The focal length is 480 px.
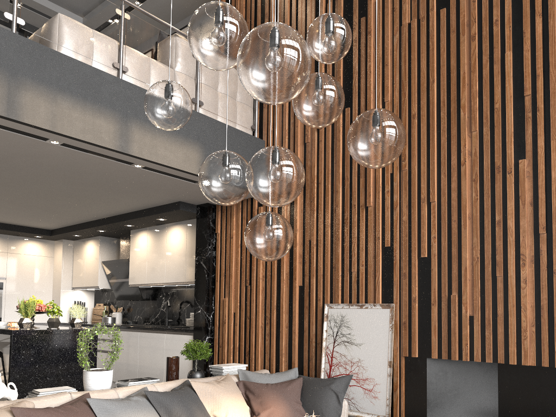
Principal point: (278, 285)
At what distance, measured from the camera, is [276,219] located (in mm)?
2215

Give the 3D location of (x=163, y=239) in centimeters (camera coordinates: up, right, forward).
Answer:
(63, -155, 646)

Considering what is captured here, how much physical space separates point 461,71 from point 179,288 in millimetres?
4524

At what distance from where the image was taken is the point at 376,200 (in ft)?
14.1

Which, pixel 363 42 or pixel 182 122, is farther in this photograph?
pixel 363 42

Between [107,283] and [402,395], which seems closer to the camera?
[402,395]

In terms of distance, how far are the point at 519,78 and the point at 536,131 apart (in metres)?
0.45

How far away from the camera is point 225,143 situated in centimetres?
475

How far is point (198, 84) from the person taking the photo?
15.1 feet

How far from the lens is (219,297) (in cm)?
559

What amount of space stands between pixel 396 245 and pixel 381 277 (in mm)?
313

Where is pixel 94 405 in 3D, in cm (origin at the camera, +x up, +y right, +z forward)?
(-74, -114, 295)

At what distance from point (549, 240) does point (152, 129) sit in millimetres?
3268

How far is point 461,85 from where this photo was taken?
12.6 ft

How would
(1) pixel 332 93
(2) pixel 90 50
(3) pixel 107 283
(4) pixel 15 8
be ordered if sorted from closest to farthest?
(1) pixel 332 93, (4) pixel 15 8, (2) pixel 90 50, (3) pixel 107 283

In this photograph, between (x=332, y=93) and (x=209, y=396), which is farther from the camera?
(x=209, y=396)

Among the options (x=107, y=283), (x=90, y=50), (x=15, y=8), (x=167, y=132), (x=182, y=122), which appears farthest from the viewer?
(x=107, y=283)

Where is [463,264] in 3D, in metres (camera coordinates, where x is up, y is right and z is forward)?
(0.17, 1.46, 3.75)

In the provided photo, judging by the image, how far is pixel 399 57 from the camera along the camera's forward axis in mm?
4244

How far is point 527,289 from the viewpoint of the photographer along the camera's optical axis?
3.45 meters

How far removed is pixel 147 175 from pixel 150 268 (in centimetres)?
232

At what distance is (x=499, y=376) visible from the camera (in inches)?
157

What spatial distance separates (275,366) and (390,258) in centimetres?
168
